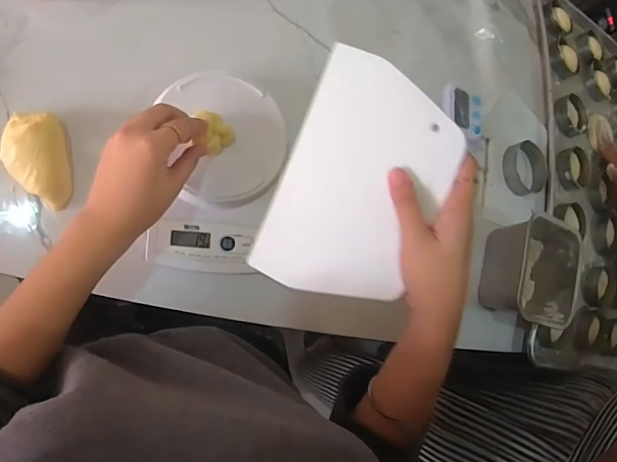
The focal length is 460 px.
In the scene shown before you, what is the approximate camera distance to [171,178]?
338 millimetres

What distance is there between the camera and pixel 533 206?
60.0 cm

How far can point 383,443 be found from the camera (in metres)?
0.321

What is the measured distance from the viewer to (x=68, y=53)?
39.9 centimetres

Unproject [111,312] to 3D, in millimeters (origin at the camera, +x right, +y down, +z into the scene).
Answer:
(-184, 80, 404)

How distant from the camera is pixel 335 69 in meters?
0.341

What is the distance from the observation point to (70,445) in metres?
0.163

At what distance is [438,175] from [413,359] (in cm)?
12.9

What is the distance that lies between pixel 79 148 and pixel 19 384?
24.2cm

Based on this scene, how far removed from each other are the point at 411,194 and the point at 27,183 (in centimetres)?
33.2

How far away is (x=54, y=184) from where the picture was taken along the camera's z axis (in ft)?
1.216

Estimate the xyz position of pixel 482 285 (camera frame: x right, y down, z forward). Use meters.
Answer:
(0.223, 0.067, 0.543)

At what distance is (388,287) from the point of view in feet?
1.106

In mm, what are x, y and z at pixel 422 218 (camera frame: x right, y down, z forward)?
(82, -8, 317)

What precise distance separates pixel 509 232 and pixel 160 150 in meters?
0.396

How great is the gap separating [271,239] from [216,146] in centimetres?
10.7

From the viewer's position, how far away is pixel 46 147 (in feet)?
1.183
